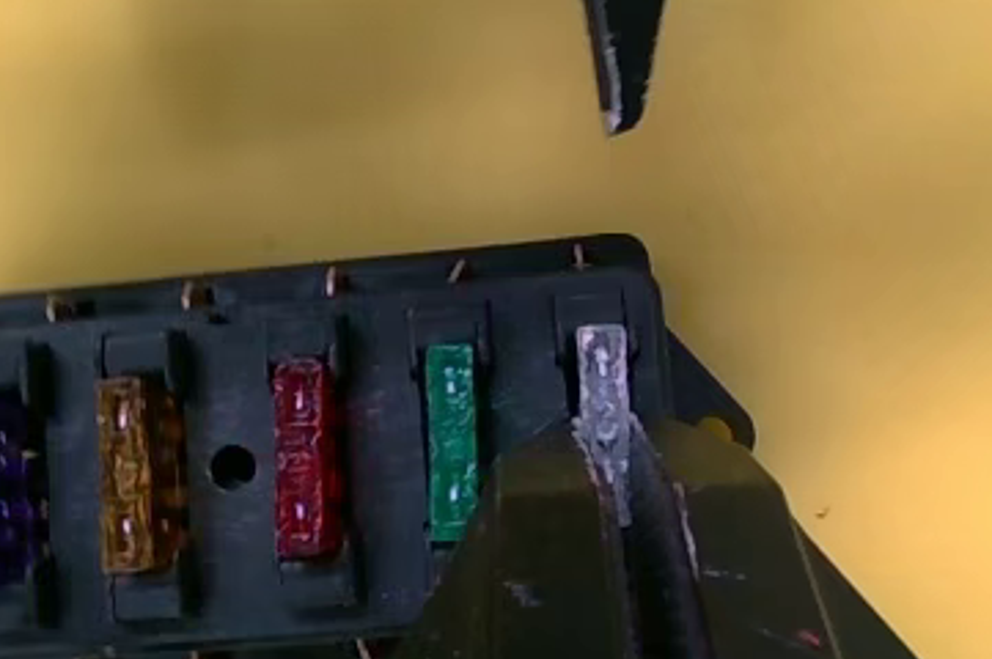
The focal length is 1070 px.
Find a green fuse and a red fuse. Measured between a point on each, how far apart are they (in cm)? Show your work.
Green fuse: pixel (452, 454), depth ≈ 11.5 cm
Red fuse: pixel (306, 413), depth ≈ 11.5 cm
Gap across the image ≈ 1.6 cm
Depth gap = 11.5 - 11.5 = 0.0 cm
Straight-line distance = sqrt(gap across the image^2 + depth gap^2) = sqrt(1.6^2 + 0.0^2) = 1.6 cm
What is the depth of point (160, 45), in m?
0.15
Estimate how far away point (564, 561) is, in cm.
7.2
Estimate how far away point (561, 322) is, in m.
0.12
